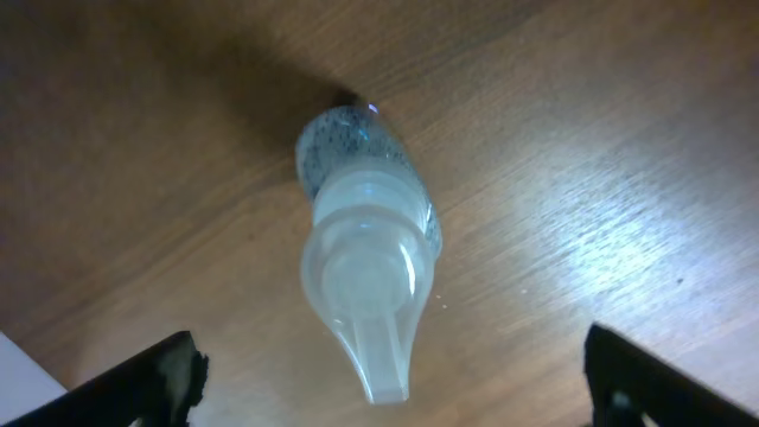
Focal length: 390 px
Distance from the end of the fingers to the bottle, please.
3.0 centimetres

